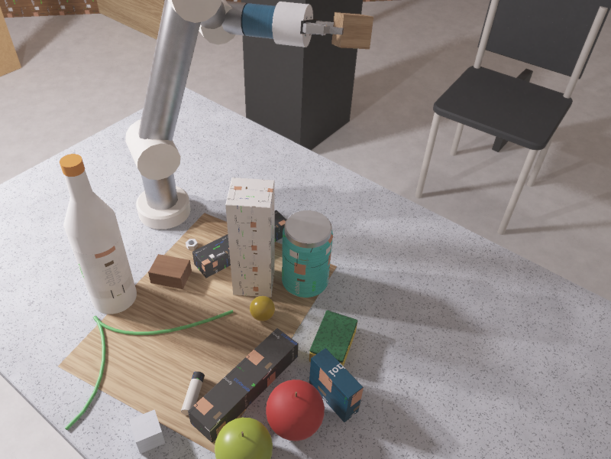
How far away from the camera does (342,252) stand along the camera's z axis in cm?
108.6

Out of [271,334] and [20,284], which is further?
[20,284]

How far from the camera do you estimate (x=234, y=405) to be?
0.809 m

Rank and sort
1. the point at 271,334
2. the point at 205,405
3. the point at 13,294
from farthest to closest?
the point at 13,294 > the point at 271,334 > the point at 205,405

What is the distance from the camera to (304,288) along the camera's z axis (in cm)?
97.9

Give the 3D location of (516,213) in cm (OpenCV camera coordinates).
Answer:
(91.1, -7.1, 242.3)

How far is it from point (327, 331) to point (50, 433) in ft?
3.839

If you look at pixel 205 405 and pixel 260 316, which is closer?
pixel 205 405

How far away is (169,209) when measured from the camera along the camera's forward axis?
3.619 feet

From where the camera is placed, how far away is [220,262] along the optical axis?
102.5 cm

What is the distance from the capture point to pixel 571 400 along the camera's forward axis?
2.890 feet

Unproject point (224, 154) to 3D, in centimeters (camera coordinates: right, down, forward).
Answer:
(-18.7, -17.3, 129.1)

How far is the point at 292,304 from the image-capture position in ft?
3.256

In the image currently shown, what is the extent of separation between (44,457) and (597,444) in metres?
1.450

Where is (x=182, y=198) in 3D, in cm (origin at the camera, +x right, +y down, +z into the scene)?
(-24.6, -6.2, 112.6)

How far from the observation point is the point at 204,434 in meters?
0.810

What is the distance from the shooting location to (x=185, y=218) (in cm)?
112.6

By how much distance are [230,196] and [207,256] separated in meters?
0.193

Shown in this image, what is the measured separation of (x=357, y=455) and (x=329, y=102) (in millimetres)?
2018

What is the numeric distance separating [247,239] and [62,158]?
0.971 feet

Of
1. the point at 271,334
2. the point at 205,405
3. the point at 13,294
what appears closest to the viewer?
the point at 205,405

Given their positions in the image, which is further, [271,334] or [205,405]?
[271,334]

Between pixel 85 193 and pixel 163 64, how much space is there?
0.835 ft
